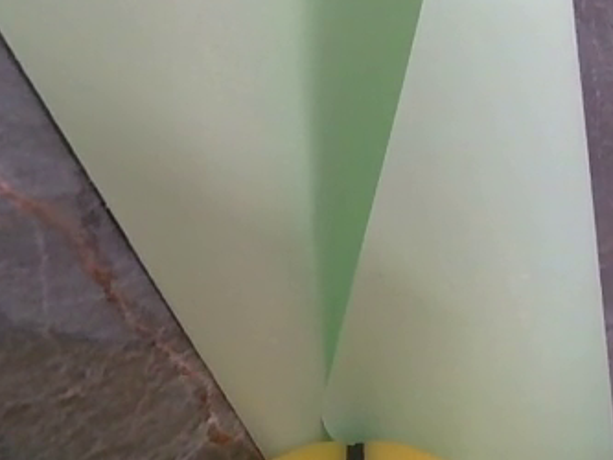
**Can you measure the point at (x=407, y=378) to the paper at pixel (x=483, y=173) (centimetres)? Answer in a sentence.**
The vector from the point at (x=407, y=378) to the paper at pixel (x=483, y=173) has a length of 3.2 centimetres.

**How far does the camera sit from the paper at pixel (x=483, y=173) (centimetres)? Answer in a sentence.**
The paper at pixel (x=483, y=173) has a depth from the camera of 10.7 centimetres.

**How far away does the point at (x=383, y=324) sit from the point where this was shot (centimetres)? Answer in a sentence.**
From the lens, the point at (x=383, y=324) is about 9.7 centimetres away.

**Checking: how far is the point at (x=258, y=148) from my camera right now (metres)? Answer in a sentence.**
The point at (x=258, y=148) is at a depth of 0.083 metres.

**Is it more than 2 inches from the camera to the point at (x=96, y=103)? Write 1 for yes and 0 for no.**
1

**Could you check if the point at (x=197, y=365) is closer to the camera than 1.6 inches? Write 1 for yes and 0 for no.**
0

